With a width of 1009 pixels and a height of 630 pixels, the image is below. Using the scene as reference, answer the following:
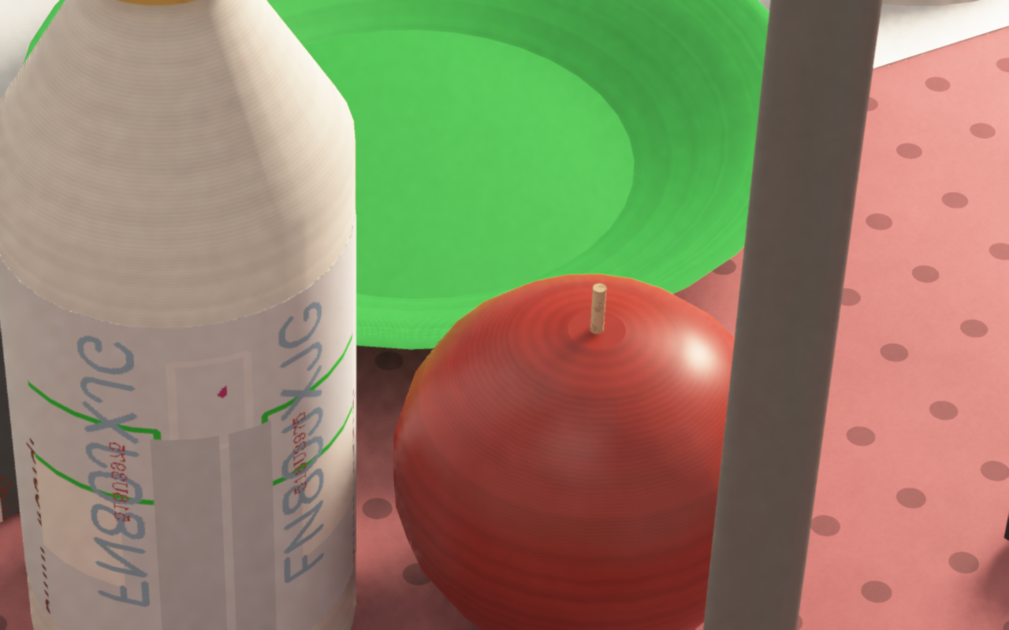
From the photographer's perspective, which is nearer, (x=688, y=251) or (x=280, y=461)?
(x=280, y=461)

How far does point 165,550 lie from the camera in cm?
54.3

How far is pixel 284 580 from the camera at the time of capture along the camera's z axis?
1.831 feet

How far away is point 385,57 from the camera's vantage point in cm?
73.3

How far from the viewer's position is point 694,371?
0.56 meters

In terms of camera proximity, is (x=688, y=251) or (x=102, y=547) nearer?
(x=102, y=547)

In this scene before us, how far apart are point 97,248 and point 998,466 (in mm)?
224

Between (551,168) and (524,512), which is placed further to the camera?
(551,168)

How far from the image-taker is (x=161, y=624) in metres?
0.56

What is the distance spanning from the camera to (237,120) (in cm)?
49.8

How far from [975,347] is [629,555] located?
14.8 centimetres

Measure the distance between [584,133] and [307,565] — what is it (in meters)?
0.18

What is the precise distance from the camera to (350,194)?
52.3 cm

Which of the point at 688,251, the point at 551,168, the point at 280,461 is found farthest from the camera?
the point at 551,168

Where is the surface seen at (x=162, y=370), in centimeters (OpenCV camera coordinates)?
(-5.9, 1.0, 51.5)

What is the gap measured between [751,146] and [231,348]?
206 millimetres

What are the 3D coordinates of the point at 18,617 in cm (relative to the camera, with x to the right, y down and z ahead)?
(-9.6, 6.0, 59.3)

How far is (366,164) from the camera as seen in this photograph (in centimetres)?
70.0

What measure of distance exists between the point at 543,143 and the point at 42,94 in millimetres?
223

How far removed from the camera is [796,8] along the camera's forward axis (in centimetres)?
35.7

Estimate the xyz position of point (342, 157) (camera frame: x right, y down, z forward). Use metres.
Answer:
(-0.028, -0.027, 0.517)

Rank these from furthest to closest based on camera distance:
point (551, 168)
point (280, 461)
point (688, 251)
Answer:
point (551, 168), point (688, 251), point (280, 461)

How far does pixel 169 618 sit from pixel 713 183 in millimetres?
190
